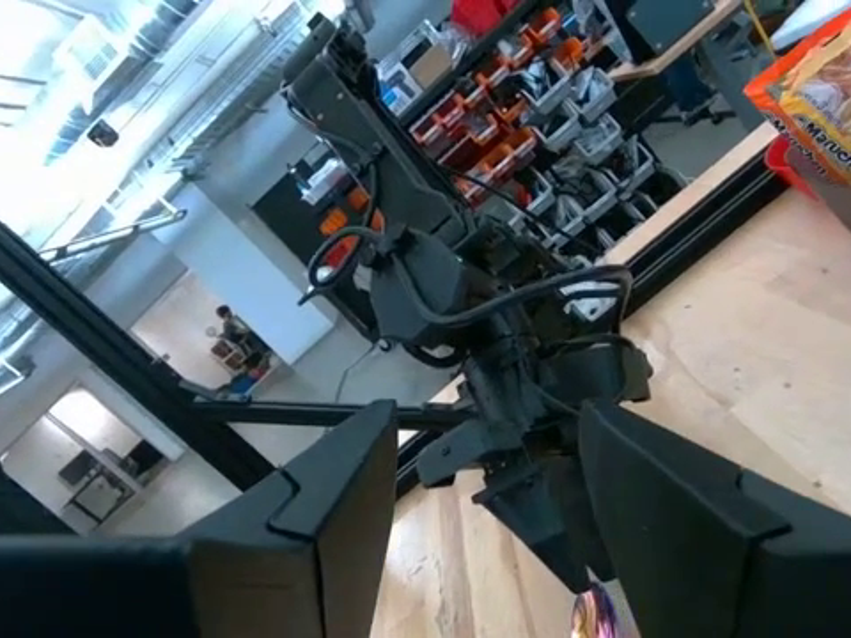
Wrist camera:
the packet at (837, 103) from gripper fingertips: 0.40 m.
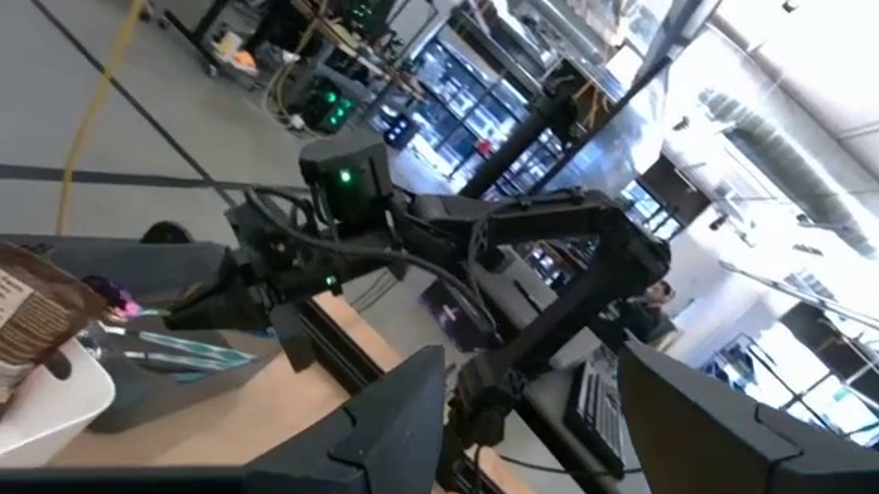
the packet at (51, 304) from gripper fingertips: 0.34 m.
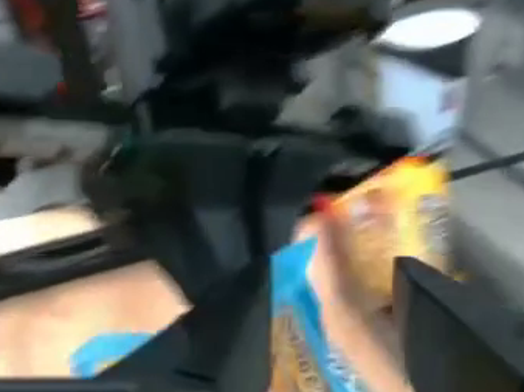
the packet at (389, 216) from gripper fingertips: 0.42 m.
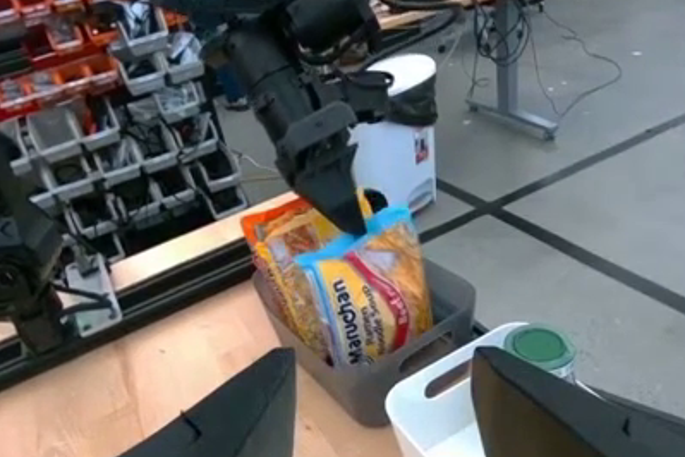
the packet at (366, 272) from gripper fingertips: 0.37 m.
